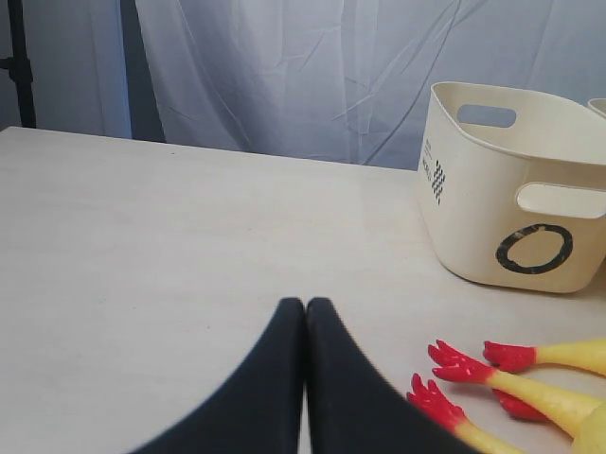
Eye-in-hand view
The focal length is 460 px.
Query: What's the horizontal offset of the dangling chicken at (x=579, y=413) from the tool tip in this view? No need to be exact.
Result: 7 inches right, more or less.
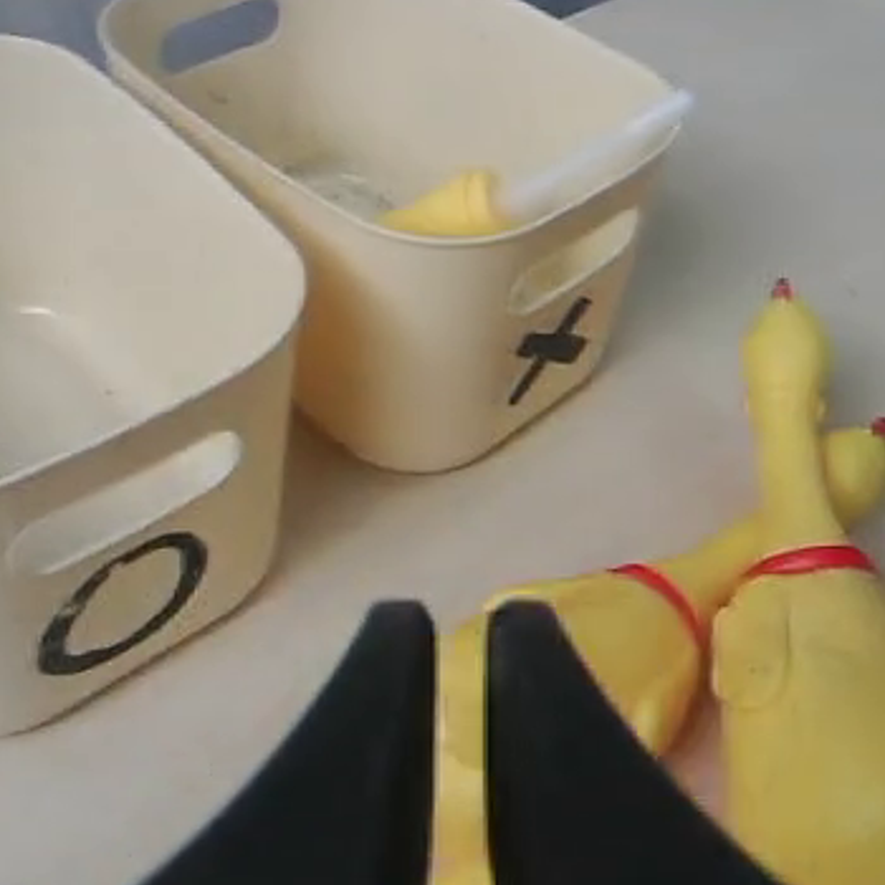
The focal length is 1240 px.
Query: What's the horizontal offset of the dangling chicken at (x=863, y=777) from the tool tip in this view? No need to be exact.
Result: 5 inches right, more or less.
